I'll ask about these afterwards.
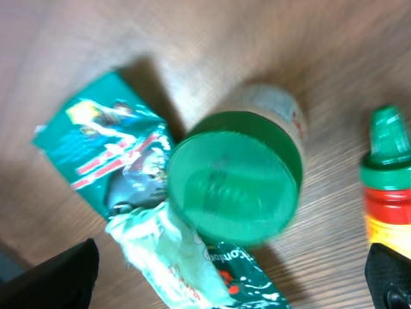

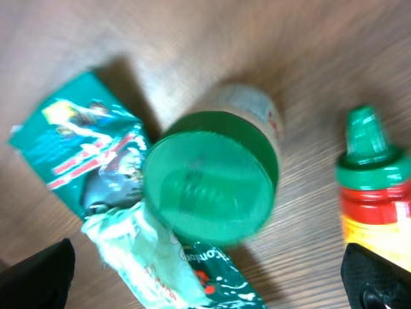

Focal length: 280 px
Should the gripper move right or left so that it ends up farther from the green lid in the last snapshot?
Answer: Left
